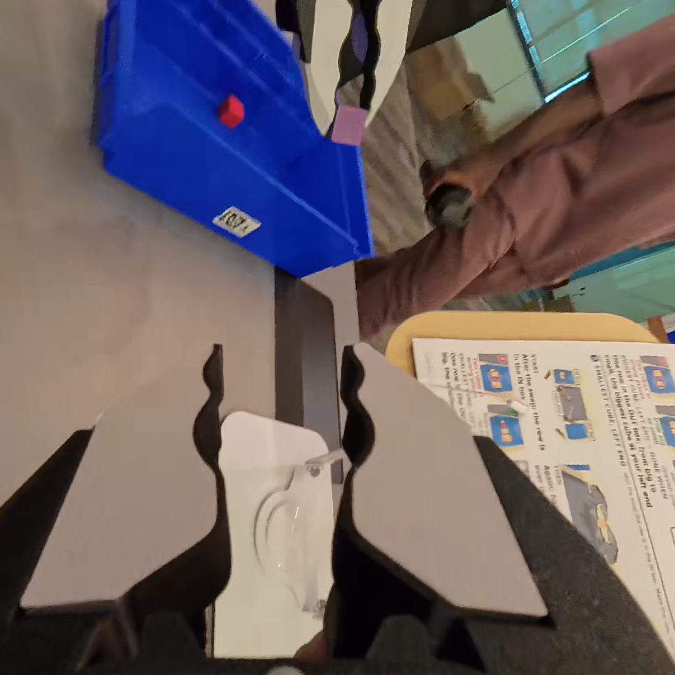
The photo places the small white label at <236, 220> at a depth of 18.1 inches.
The additional distance from the camera to the bin floor at <187, 81>, beyond the printed instruction sheet at <646, 517>, is 7.1 inches.
From the viewpoint of this photo, the tan board at <501, 330> is 15.3 inches away.
The segment joining the surface at <229, 193> and the tan board at <501, 330> has a length of 10.5 inches.
